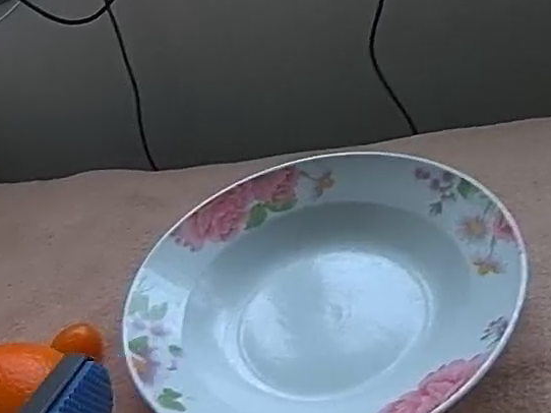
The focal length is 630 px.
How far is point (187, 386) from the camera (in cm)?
24.2
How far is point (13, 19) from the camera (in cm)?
51.4
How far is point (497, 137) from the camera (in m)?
0.39
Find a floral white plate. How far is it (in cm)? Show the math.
Location: (330, 298)
Opposite edges: (129, 367), (524, 247)
Span in the image = √((524 - 129)² + (367 - 247)²) = 413 px
Physical span ≈ 17.6 cm
Distance = focal length · physical span / span in the image = 630 · 17.6 / 413 = 26.8 cm
